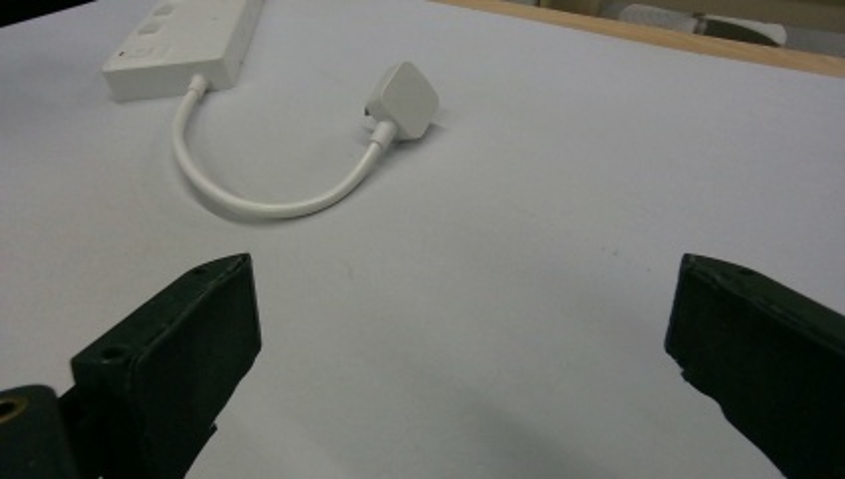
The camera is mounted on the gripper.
(1) Find the true width of the plug seen at [403, 100]. I need it in cm. Round it. Number only.
Solution: 4
(2) Which is farther out, the plug seen at [403, 100] or the power strip seen at [188, 40]?
Solution: power strip
